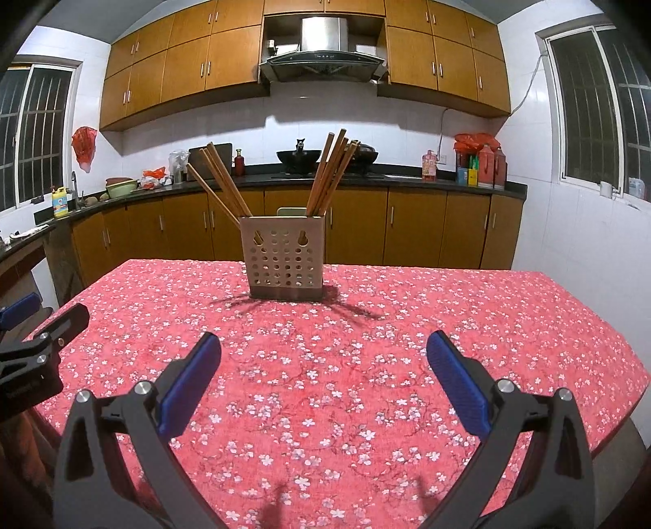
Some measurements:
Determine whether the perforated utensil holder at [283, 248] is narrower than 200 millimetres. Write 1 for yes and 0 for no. 1
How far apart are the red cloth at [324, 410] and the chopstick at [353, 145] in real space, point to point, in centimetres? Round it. 30 centimetres
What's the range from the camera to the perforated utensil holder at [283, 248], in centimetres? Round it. 38 centimetres
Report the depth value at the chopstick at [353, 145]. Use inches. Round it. 11 inches
